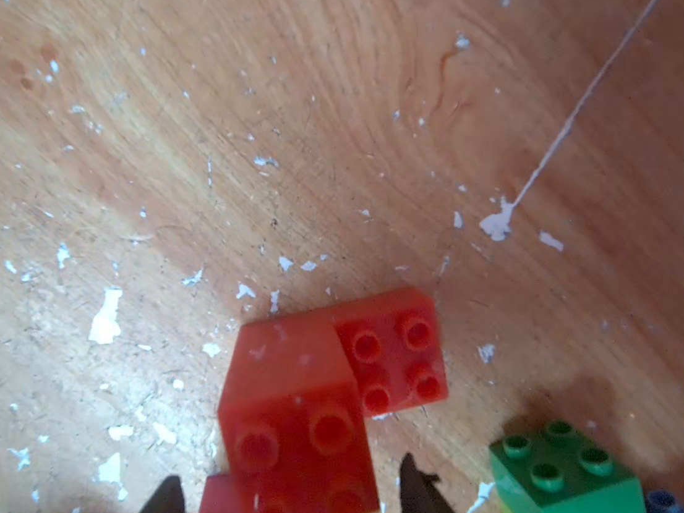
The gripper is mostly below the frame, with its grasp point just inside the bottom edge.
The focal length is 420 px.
finger alignment to the red lego @ <292, 417>	Left 0.1 in / up 0.8 in.
the red lego @ <292, 417> depth from viewpoint	3.6 in.
